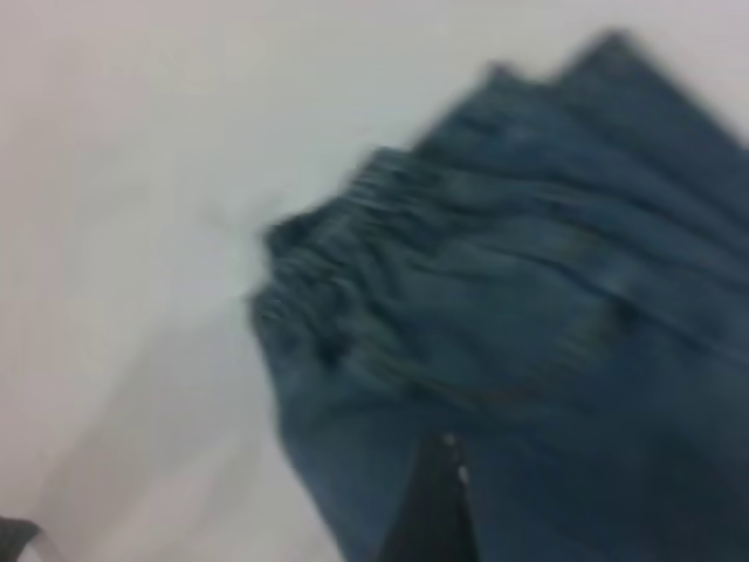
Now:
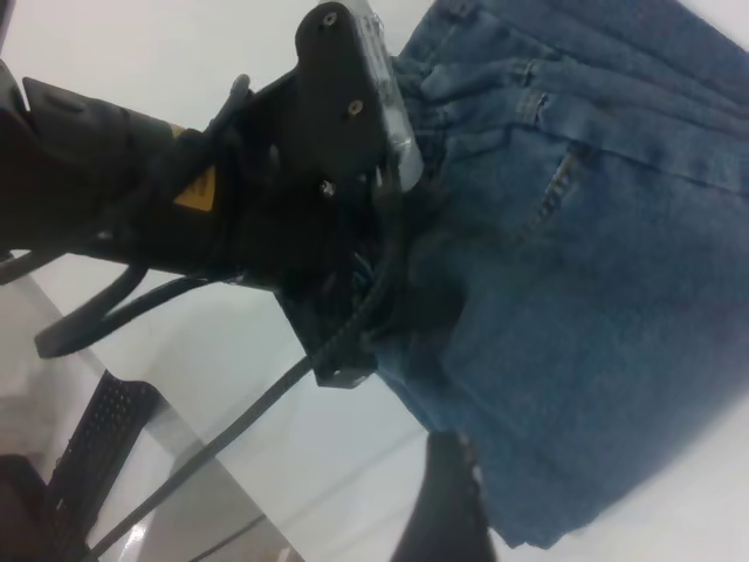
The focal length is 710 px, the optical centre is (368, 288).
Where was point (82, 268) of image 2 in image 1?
out of view
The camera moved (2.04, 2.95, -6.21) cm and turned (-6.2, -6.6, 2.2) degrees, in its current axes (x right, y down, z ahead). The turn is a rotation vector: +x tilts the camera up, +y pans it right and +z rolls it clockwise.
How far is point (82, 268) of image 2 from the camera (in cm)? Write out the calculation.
Match in image 1: out of view, so can't triangulate
Depth by eye ≈ 65.6 cm
